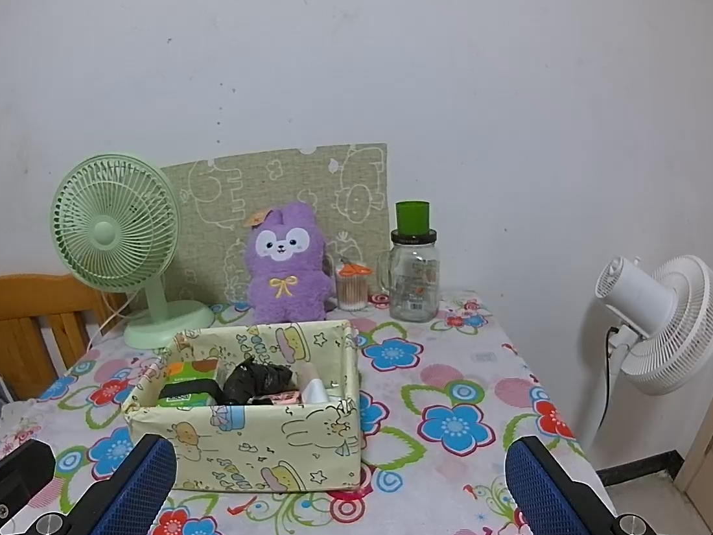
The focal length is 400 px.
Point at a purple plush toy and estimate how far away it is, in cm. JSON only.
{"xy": [286, 264], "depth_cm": 63.5}
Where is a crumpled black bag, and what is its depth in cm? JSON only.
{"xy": [256, 380], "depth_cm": 38.6}
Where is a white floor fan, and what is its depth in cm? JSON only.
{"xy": [661, 328], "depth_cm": 56.9}
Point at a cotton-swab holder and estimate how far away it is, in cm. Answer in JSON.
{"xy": [352, 286], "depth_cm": 68.1}
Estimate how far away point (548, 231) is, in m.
0.712
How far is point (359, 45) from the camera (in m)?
0.582
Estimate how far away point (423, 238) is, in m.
0.586
